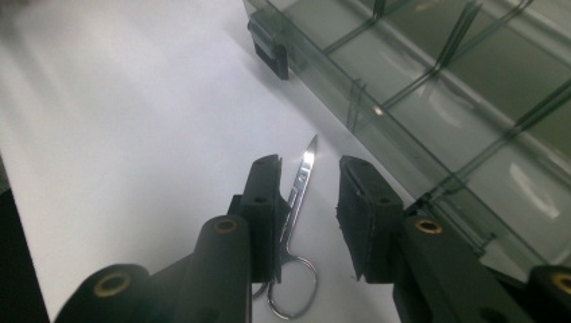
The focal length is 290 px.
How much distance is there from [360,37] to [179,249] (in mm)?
153

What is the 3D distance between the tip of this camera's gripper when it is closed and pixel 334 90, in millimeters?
44

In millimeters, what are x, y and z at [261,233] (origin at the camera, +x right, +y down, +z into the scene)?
(-6, 18, 72)

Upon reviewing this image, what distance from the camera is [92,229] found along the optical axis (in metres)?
0.152

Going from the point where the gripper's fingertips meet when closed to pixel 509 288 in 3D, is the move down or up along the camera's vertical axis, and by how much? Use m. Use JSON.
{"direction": "down", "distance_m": 0.019}

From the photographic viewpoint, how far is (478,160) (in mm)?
136

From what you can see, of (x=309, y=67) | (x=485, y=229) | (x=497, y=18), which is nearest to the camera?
(x=485, y=229)

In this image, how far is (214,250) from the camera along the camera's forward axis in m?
0.060

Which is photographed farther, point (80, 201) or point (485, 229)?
point (80, 201)

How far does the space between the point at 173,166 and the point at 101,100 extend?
0.235 ft

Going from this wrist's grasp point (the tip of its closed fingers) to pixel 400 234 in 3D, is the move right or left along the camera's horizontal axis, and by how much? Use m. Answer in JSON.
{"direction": "right", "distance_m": 0.018}

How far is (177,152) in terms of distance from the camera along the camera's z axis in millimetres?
161

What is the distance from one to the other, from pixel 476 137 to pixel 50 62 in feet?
0.874

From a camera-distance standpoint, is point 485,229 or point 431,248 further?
point 485,229

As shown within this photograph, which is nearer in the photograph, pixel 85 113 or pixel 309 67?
pixel 309 67

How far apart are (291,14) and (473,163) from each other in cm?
13.5

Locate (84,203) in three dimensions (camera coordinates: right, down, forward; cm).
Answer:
(-10.9, 2.3, 15.8)

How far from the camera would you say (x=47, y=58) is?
0.201 m

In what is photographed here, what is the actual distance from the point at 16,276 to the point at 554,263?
0.810 ft

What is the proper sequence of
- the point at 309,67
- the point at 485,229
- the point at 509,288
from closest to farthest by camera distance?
the point at 509,288 → the point at 485,229 → the point at 309,67

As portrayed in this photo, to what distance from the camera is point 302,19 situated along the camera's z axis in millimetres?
182

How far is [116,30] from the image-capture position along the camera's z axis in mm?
202

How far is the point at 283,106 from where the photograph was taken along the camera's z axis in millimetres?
162

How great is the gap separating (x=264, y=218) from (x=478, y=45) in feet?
0.526

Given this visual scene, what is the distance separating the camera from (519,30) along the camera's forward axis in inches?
6.25

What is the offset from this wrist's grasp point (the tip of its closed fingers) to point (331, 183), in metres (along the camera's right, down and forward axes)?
(0.014, 0.004, 0.031)

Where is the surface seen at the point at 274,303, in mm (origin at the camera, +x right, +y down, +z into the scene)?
(-5, 62, 128)
